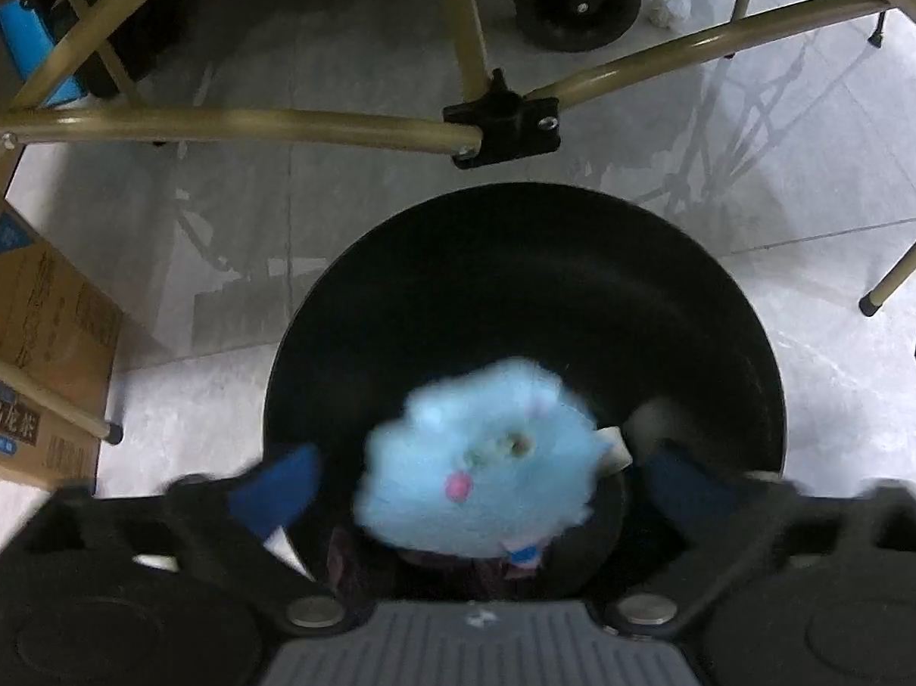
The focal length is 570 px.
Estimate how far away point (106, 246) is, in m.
0.60
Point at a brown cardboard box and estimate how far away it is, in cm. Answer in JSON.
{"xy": [5, 287], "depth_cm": 35.9}
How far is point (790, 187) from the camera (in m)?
0.60
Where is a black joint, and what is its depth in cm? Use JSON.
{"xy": [518, 127], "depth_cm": 23.1}
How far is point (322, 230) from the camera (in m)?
0.59
